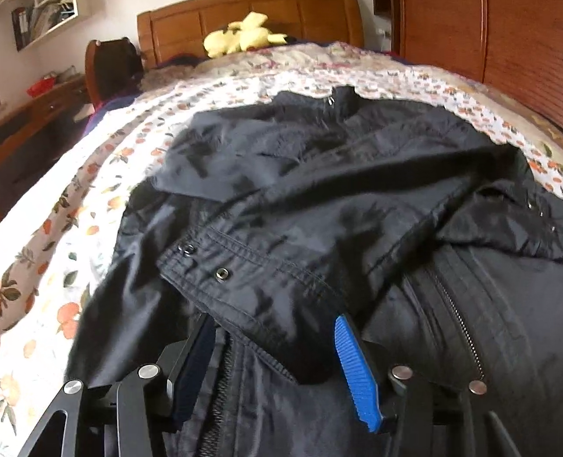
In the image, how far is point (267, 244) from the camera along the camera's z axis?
0.175 m

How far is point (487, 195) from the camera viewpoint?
0.696 ft

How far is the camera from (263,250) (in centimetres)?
17.1

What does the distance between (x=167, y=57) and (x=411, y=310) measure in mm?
1878

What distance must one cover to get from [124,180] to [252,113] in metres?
0.237

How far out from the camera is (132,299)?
158 millimetres

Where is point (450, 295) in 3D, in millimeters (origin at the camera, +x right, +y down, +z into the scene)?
(113, 42, 149)

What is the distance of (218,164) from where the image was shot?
1.011 ft

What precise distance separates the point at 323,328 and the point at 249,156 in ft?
0.750

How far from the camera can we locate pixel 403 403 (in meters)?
0.055

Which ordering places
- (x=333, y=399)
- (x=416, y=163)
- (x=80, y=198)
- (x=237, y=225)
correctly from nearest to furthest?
(x=333, y=399) → (x=237, y=225) → (x=416, y=163) → (x=80, y=198)

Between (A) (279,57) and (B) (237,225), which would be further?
(A) (279,57)

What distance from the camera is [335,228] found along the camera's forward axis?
0.583ft

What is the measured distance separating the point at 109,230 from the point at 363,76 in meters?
0.876

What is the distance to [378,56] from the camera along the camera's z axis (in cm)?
123.3

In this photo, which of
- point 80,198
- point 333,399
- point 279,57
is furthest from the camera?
point 279,57

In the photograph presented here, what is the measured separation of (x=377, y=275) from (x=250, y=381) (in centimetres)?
9.8

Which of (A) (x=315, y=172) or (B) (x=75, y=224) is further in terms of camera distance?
(B) (x=75, y=224)

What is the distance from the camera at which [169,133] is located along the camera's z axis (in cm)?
45.3

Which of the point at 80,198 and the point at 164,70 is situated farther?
the point at 164,70

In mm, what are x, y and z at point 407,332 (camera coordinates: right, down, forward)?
(72, 58, 133)

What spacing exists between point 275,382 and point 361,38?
2.071m

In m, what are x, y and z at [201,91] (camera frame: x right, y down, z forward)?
(-0.243, -0.432, 0.732)
